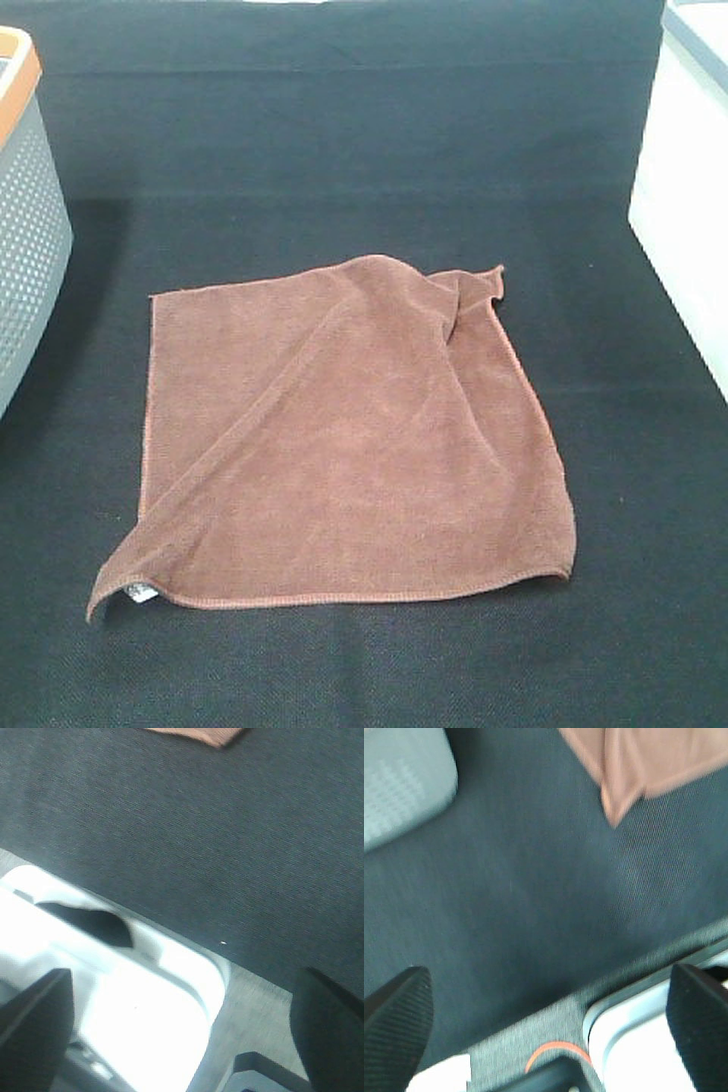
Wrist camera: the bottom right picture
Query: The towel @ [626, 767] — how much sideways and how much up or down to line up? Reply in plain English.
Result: The offset is 3.1 inches right and 2.3 inches up.
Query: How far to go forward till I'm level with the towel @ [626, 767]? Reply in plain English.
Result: 11.1 inches ahead.
